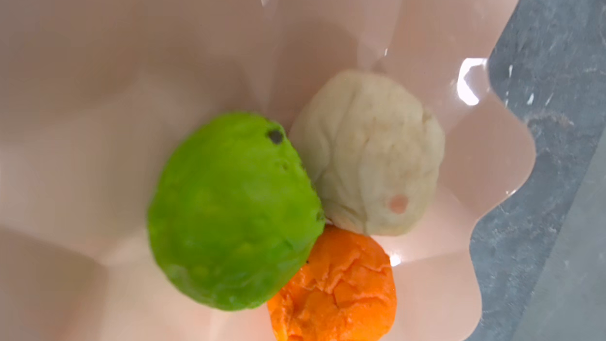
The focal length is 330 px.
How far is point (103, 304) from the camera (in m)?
0.128
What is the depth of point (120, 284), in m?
0.134
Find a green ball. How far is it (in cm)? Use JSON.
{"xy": [236, 218], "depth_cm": 9.9}
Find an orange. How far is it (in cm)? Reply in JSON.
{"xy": [333, 309], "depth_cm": 13.9}
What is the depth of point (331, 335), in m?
0.139
